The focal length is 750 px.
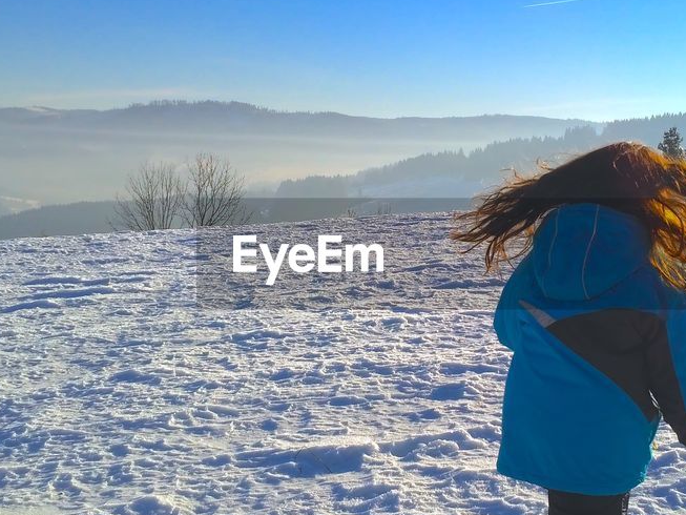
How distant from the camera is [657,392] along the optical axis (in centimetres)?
198

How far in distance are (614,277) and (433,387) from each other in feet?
11.5

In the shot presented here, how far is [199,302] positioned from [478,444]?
15.5 feet

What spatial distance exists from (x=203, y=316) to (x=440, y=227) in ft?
18.9

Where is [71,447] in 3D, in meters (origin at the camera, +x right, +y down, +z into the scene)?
(-1.64, 1.16, 4.74)

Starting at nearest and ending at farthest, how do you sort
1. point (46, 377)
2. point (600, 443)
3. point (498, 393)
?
point (600, 443) < point (498, 393) < point (46, 377)

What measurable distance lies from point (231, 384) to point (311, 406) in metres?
0.82

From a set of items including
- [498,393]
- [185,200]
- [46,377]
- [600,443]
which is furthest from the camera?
[185,200]

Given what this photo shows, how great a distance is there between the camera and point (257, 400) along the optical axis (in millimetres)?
5338

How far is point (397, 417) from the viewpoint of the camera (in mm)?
4820

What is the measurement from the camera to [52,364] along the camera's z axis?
648 centimetres

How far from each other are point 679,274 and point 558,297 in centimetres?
37

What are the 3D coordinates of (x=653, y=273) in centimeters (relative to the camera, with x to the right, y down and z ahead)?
(85, 5, 198)

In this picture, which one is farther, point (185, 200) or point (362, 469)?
point (185, 200)

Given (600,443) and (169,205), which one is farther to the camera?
(169,205)

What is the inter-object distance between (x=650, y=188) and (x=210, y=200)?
26774 mm

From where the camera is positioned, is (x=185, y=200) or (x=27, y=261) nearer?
(x=27, y=261)

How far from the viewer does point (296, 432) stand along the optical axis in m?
4.72

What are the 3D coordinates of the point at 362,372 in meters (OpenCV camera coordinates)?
(0.16, 0.89, 5.79)

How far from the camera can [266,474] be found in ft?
13.7

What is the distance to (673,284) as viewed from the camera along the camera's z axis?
6.55 feet

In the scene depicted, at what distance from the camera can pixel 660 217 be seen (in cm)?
203

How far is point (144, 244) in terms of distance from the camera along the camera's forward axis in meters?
12.0
